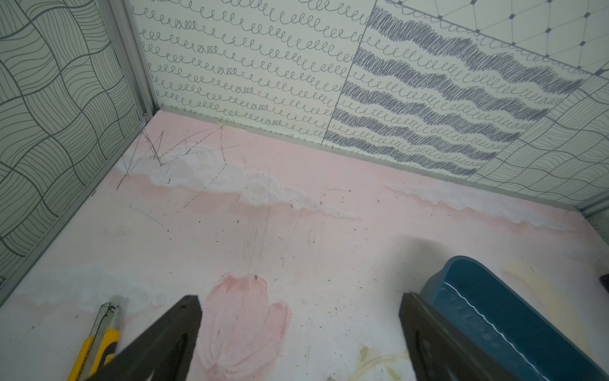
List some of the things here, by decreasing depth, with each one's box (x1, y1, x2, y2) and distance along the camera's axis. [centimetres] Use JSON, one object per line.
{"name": "blue plastic bin", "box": [420, 256, 609, 381], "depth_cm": 32.4}
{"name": "yellow utility knife", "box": [67, 302, 122, 381], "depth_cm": 20.9}

